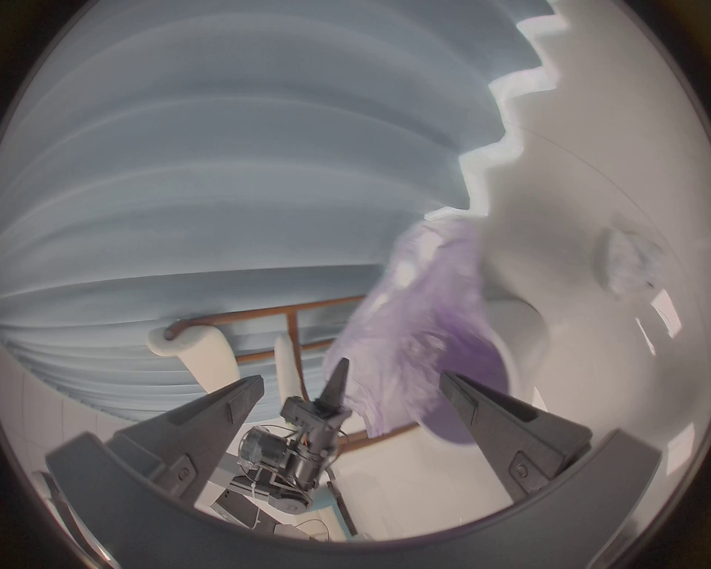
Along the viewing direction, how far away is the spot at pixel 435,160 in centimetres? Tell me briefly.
Estimated at 32.3 cm.
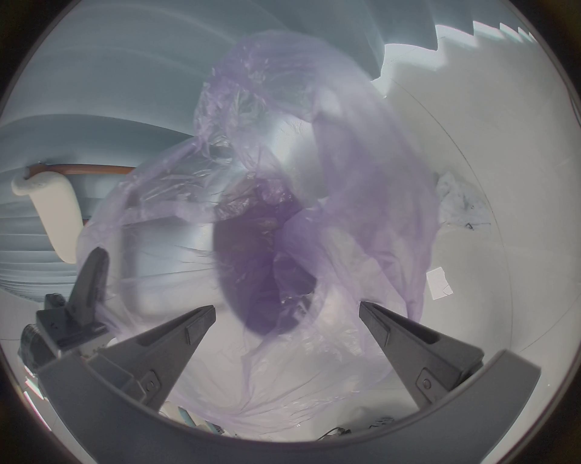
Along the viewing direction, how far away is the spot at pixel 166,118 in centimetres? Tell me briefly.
Estimated at 22.1 cm.
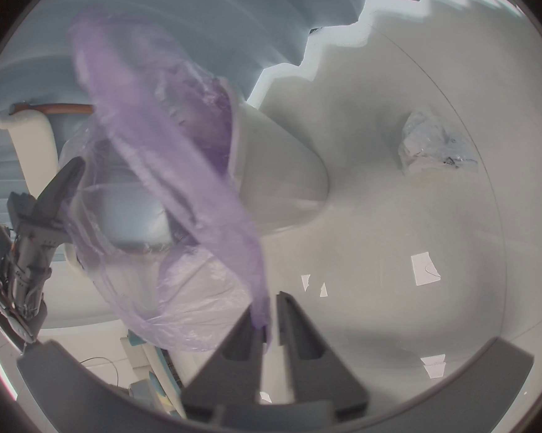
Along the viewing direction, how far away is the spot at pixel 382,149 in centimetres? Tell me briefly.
Estimated at 23.1 cm.
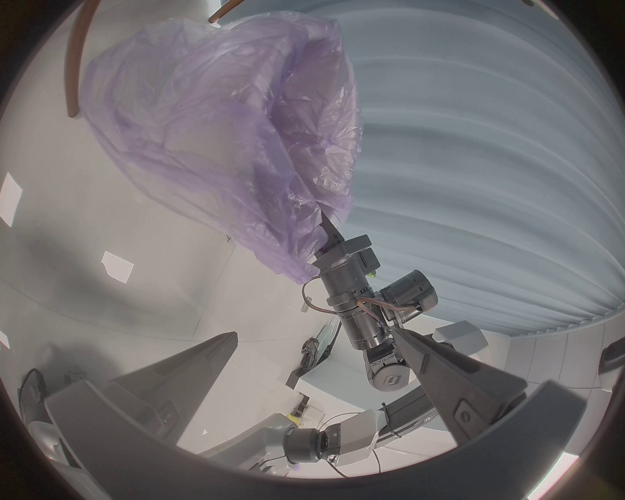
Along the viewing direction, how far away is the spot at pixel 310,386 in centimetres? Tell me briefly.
Estimated at 123.3 cm.
